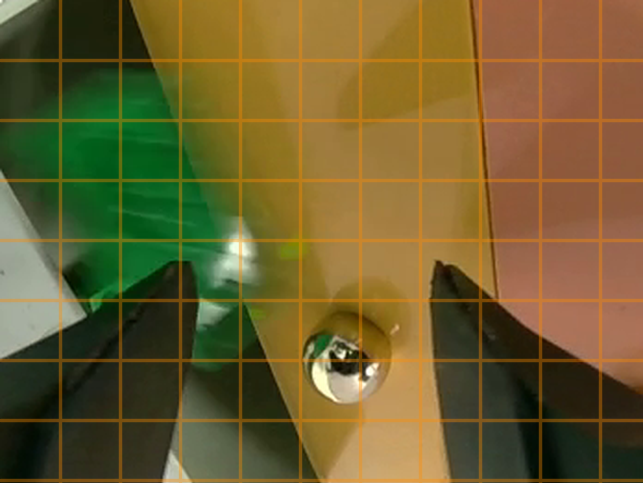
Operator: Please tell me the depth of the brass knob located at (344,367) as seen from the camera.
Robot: 184 millimetres
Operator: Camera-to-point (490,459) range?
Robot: 94 millimetres
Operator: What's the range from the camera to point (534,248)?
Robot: 142 millimetres
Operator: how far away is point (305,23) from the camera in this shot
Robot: 135 millimetres
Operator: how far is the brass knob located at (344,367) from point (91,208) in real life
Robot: 73 millimetres
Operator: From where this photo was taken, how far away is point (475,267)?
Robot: 154 millimetres
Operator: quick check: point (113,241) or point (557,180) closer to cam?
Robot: point (557,180)
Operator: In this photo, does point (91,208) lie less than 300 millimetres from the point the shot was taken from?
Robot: yes
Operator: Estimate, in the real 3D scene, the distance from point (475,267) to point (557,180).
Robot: 31 millimetres
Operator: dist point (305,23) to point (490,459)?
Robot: 85 millimetres
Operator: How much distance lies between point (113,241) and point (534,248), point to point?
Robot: 101 millimetres
